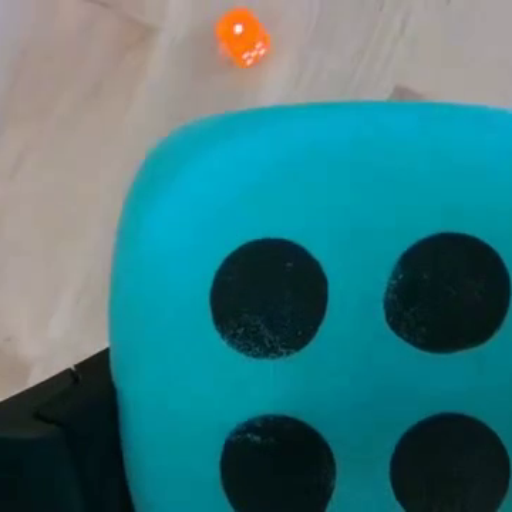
1. The die located at column 243, row 36 — left of the gripper or not? (Y/N)
Y
2. For the hand to aim right at the die located at column 243, row 36, up or down according to its camera?
Up
3. The die located at column 243, row 36: still ahead of the fingertips after they advance 3 centimeters in the direction they face? (Y/N)
Y
